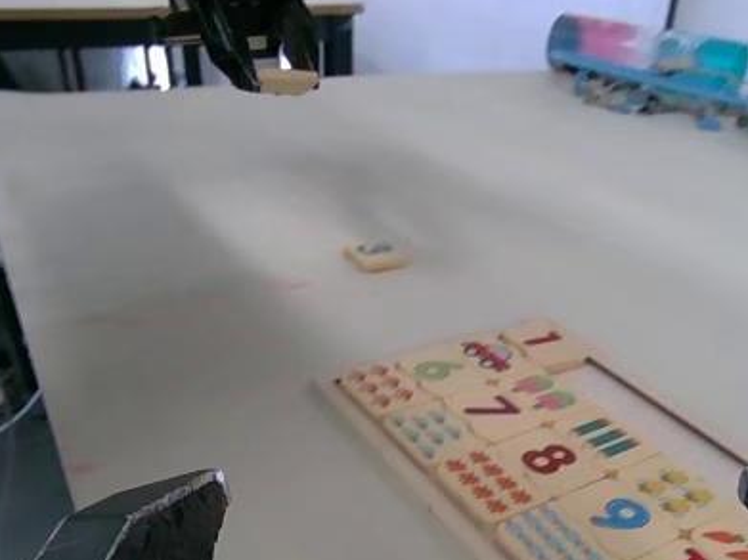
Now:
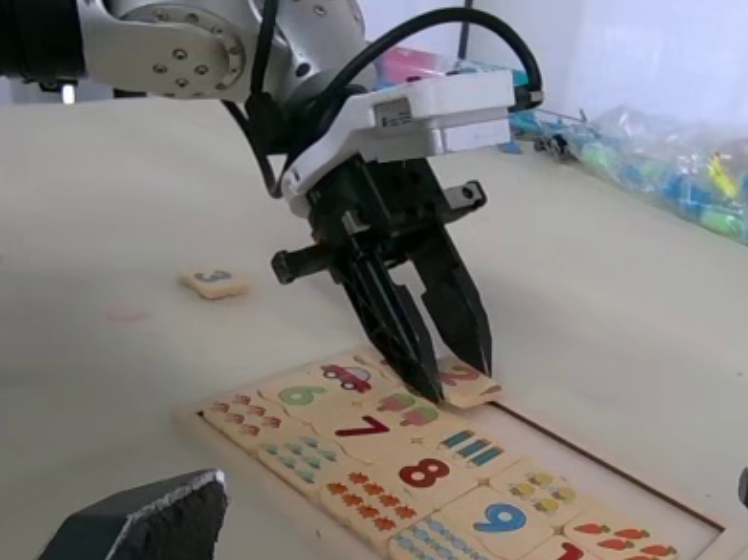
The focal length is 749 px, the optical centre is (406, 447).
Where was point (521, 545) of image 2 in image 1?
[639, 545]
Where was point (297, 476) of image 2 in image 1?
[418, 450]
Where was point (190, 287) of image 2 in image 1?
[351, 259]
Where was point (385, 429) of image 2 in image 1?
[516, 410]
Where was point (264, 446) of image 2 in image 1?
[392, 417]
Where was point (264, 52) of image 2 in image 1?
moved
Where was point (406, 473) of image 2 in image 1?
[530, 457]
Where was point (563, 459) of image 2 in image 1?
[705, 460]
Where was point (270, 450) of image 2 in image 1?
[397, 422]
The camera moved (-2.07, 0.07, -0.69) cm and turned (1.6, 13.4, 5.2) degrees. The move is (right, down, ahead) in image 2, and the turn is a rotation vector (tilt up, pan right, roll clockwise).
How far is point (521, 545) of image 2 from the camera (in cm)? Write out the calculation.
Match in image 1: (639, 545)
Lens distortion: small
Corrected for the turn = (639, 545) rotated by (-1.6, -13.4, -5.2) degrees = (466, 549)
Disparity in x = 466 - 521 = -55 px
Pixels from centre = 466 - 406 = 60 px
Depth = (focal length * move right - pixels from centre * move ahead) / disparity = (749 * (-2.07) - 60 * (-0.69)) / (-55) = (-1550.43 - (-41.4)) / (-55) = -1509.03 / (-55) = 27.4 cm
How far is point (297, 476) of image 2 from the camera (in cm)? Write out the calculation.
Match in image 1: (418, 450)
Lens distortion: small
Corrected for the turn = (418, 450) rotated by (-1.6, -13.4, -5.2) degrees = (242, 478)
Disparity in x = 242 - 297 = -55 px
Pixels from centre = 242 - 406 = -164 px
Depth = (focal length * move right - pixels from centre * move ahead) / disparity = (749 * (-2.07) - (-164) * (-0.69)) / (-55) = (-1550.43 - 113.16) / (-55) = -1663.59 / (-55) = 30.2 cm
